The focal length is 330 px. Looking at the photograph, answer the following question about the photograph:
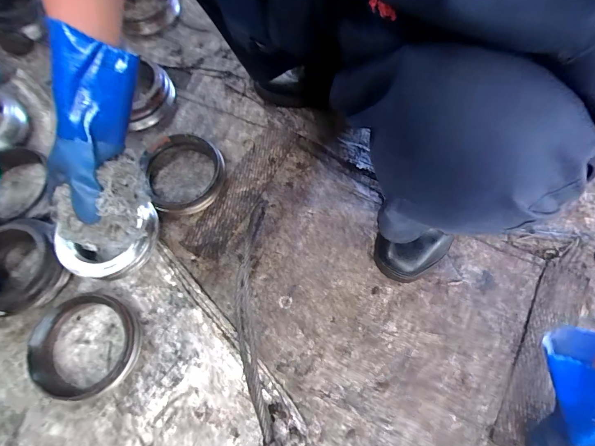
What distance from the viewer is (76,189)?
1.287 feet

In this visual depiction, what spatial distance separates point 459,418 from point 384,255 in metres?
0.254

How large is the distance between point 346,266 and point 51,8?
48.5 centimetres

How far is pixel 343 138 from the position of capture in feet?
2.107

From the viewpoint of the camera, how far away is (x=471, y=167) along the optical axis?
17.3 cm

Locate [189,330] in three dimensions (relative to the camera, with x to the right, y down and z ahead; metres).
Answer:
(-0.171, 0.172, 0.514)

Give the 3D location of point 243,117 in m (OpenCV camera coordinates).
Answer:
(-0.109, -0.213, 0.667)

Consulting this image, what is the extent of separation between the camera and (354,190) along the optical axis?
60.0 cm

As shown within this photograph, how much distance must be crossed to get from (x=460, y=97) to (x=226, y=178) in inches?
19.45

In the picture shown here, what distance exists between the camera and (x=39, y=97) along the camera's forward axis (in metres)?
0.694

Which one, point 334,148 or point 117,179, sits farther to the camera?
point 334,148

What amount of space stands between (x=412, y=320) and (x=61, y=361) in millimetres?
558

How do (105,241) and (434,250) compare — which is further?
(434,250)

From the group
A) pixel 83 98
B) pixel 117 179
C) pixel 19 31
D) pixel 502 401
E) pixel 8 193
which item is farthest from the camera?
pixel 19 31

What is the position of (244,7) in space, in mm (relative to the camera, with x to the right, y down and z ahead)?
(-45, -182, 284)

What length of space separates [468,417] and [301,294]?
298 millimetres

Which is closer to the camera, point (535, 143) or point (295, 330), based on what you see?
point (535, 143)

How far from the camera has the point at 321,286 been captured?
53.8 cm

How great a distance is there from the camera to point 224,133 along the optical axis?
0.655 meters

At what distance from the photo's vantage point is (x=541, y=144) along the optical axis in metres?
0.157

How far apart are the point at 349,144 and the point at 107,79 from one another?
413 millimetres

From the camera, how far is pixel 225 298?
528mm

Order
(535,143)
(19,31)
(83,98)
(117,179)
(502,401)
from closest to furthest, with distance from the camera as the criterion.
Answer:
(535,143) → (83,98) → (117,179) → (502,401) → (19,31)
